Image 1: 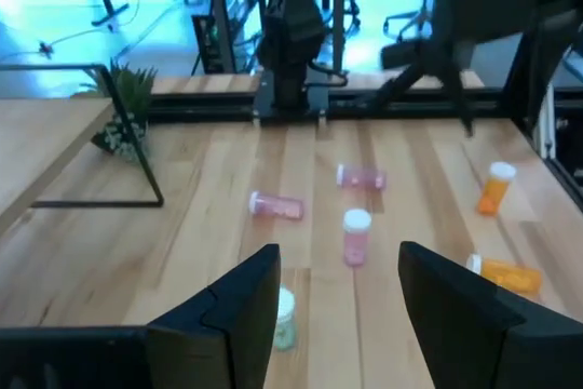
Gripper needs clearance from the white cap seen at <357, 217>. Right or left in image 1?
Left
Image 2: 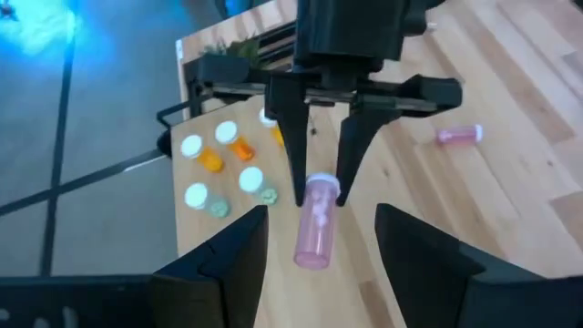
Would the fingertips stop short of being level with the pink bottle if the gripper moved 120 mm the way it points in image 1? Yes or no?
Yes
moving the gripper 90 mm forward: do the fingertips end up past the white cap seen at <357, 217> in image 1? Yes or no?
No
